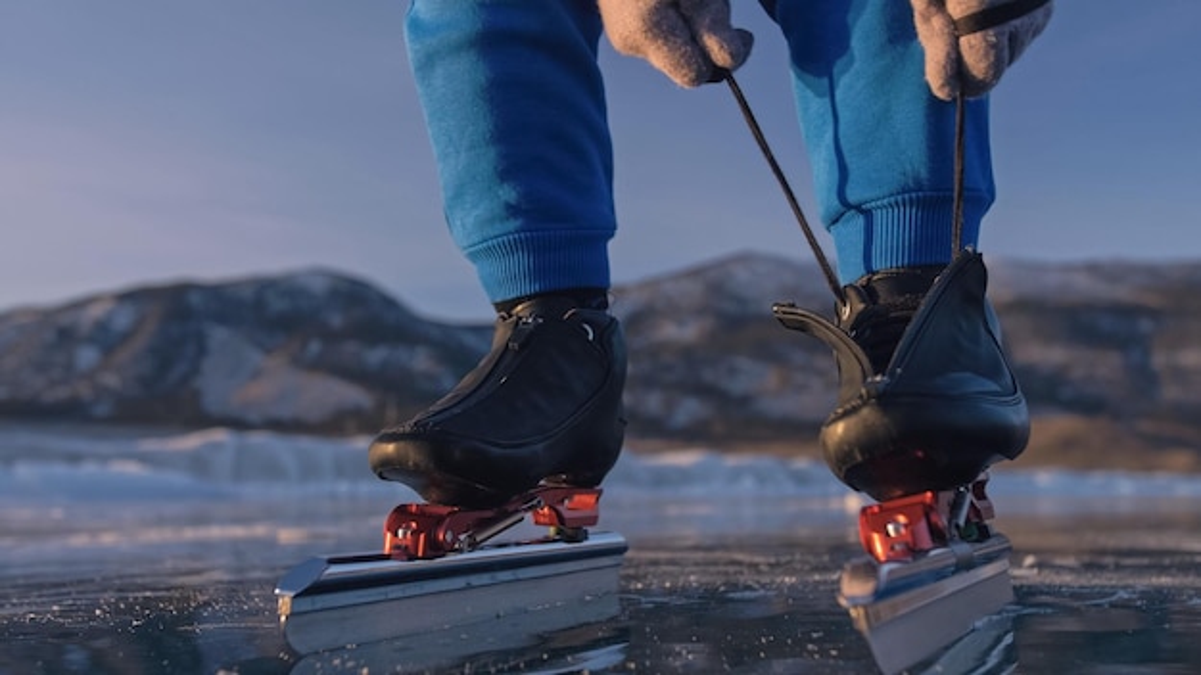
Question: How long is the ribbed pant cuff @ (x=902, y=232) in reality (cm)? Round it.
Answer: 9

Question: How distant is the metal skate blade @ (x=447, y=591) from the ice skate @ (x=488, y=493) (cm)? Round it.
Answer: 7

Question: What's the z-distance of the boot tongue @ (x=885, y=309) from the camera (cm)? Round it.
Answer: 92

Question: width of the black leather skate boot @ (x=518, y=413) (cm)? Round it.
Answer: 9

